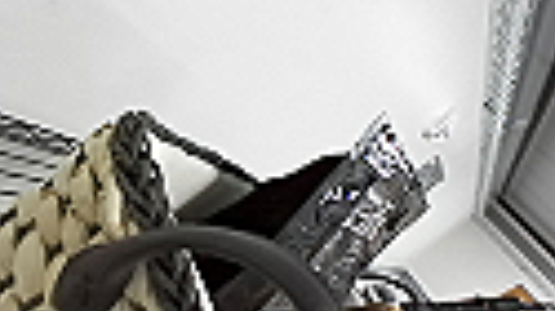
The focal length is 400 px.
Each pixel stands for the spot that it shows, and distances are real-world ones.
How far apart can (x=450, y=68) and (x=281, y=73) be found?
0.641m

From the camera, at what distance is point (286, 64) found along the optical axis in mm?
793

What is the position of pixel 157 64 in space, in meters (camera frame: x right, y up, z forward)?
(-0.189, 0.143, 0.622)

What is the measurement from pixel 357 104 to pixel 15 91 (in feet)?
2.568

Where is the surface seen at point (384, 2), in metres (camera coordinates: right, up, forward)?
(0.208, 0.300, 0.823)

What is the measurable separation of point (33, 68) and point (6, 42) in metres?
0.049

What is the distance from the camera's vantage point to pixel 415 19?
0.930m

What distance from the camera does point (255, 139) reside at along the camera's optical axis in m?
0.920

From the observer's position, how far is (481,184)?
269.7 centimetres

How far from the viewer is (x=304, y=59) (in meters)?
0.813

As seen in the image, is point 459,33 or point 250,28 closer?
point 250,28

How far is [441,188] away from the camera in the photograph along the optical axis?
2.294m

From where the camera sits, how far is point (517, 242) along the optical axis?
150.89 inches

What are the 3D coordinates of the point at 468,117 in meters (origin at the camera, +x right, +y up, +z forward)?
(0.739, 0.144, 1.626)

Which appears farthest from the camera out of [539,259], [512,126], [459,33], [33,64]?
[539,259]

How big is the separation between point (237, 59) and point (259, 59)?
1.97 inches

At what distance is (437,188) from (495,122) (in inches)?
24.00

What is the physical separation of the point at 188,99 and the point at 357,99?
48.7cm

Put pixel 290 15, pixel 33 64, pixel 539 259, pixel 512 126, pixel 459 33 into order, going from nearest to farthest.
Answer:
pixel 33 64
pixel 290 15
pixel 459 33
pixel 512 126
pixel 539 259

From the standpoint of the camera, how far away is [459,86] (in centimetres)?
134.7

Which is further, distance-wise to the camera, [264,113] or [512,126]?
[512,126]

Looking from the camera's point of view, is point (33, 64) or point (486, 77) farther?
point (486, 77)

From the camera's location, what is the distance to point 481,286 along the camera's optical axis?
376.6 cm
